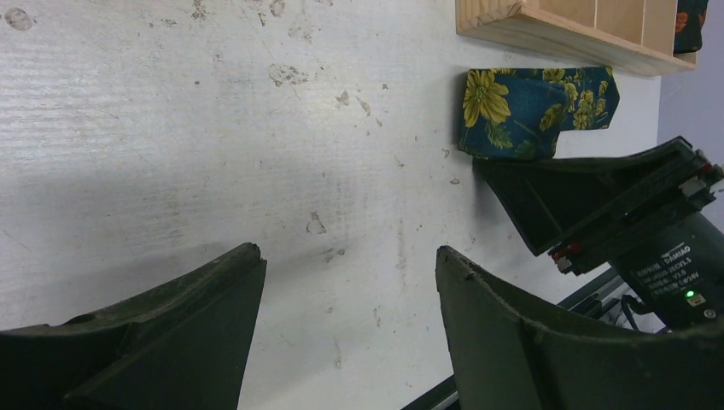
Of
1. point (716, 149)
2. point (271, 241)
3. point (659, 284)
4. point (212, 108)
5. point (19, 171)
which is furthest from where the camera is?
point (716, 149)

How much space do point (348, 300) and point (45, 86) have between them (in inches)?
6.81

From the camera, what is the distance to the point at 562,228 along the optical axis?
239 mm

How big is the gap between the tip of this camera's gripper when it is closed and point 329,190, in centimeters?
6.7

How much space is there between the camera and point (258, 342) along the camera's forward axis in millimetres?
191

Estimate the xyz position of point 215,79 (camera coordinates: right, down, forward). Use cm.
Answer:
(-6.5, -5.9, 16.6)

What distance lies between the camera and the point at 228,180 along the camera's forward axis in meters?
0.174

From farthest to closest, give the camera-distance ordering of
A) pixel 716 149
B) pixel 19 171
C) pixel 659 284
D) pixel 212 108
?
pixel 716 149 > pixel 659 284 > pixel 212 108 > pixel 19 171

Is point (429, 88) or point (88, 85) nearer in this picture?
point (88, 85)

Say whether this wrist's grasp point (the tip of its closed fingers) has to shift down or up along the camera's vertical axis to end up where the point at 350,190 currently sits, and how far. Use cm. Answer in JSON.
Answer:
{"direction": "up", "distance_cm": 2.8}

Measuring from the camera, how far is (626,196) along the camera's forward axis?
0.207 m

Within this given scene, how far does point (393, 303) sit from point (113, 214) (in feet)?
0.558

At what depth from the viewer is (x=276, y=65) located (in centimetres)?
18.3

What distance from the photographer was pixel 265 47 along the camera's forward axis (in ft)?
0.587

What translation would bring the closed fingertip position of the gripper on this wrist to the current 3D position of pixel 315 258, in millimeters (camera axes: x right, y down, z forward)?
(-20, 10, 58)

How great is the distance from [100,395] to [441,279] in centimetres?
10.6

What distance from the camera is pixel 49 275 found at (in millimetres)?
136

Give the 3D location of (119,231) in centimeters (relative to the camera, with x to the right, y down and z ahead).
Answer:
(-9.7, 0.9, 14.9)

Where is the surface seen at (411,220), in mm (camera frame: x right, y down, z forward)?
(35, 8, 253)

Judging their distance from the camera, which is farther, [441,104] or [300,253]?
[441,104]

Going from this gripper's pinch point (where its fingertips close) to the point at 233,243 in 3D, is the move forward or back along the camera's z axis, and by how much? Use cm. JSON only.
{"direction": "forward", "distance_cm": 2.9}

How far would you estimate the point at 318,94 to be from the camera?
0.653ft

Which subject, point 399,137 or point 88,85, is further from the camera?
point 399,137

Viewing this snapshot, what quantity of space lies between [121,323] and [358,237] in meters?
0.163

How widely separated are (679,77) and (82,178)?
78.1 cm

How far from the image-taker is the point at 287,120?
0.189 metres

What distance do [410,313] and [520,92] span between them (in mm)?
165
